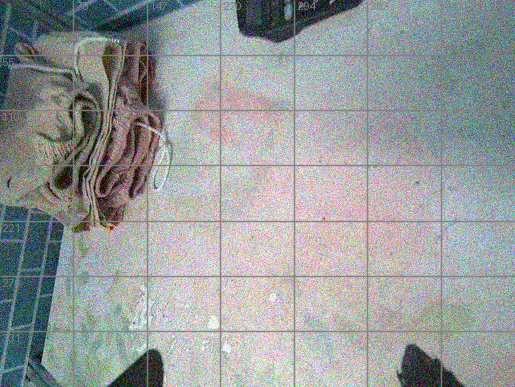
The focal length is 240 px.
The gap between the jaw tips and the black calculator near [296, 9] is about 34 cm.
